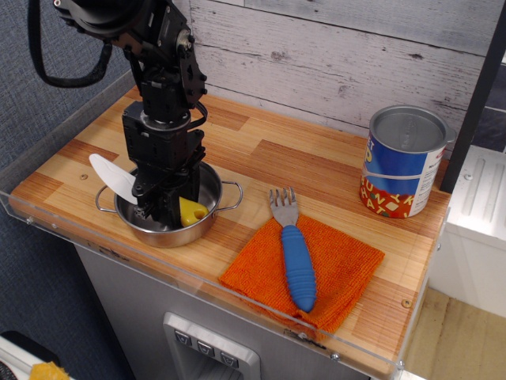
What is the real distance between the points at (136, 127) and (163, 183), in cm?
5.2
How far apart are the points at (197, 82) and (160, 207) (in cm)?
11.3
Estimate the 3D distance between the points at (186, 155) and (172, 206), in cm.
4.6
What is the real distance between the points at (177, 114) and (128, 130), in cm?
5.1
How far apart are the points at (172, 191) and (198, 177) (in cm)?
4.6
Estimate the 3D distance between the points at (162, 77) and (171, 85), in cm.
1.4
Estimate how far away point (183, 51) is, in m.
0.34
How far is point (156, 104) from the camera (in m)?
0.38
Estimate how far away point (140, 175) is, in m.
0.40
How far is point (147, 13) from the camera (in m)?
0.27
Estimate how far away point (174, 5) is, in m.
0.32
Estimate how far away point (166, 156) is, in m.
0.40
